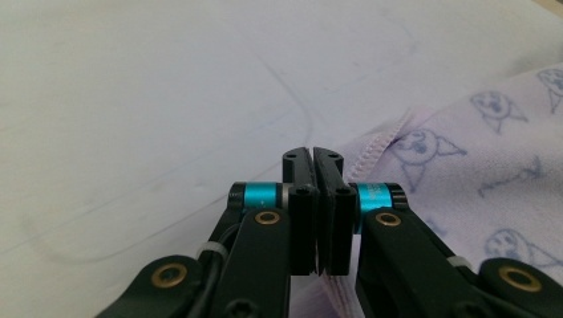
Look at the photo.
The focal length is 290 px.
Looking through the camera, the point at (270, 192) is about 8.2cm away.
Looking through the camera, the point at (218, 48) is about 19.2cm away.
Looking through the camera, the point at (248, 15) is about 21.7cm away.
Looking through the camera, the point at (132, 69) is about 17.1cm away.
Looking through the camera, the point at (45, 16) is about 18.3cm away.
Looking through the camera, the point at (186, 301) is about 5.0cm away.
The estimated depth of the point at (53, 39) from the camera is 17.4cm.
